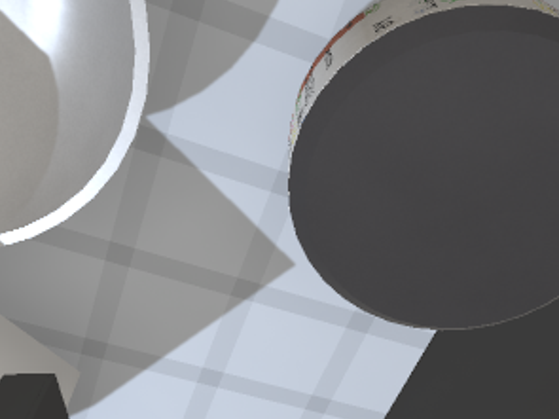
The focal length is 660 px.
Can you tell how much farther the camera is from the spot at (216, 268) than from the can @ (463, 156)? Report lengths in centimeters. Roughly is fine. Just the number. 6
Can you tell how much farther the camera is from the spot at (14, 294) than from the spot at (298, 133)? Report lengths in centimeters. Roughly is fine. Just the number. 6
Can you tell how much farther the camera is from the spot at (321, 387) than from the spot at (108, 224)? Report lengths in centimeters. Roughly is fine. Just the number. 3
What's the distance from my viewpoint to the spot at (294, 249)? Report lengths in centimeters. Roughly is fine. Just the number. 20
camera to the spot at (323, 308) distance pls
Report lengths in centimeters. Roughly is fine. Just the number. 21
